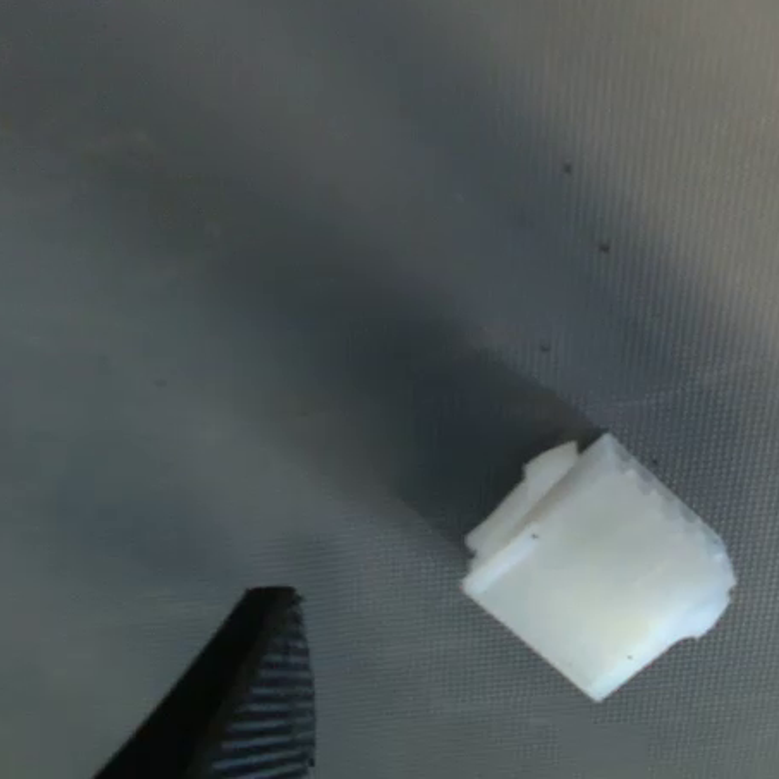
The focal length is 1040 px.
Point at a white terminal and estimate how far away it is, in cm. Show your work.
Position in the image: (597, 564)
Opposite edges: (512, 490), (676, 642)
Size in the image = √((676 - 512)² + (642 - 490)²) = 224 px
Physical size ≈ 2.7 cm
Distance = focal length · physical size / size in the image = 1040 · 2.7 / 224 = 12.5 cm
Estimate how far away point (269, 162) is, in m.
0.119
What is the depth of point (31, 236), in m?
0.122
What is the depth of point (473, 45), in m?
0.114
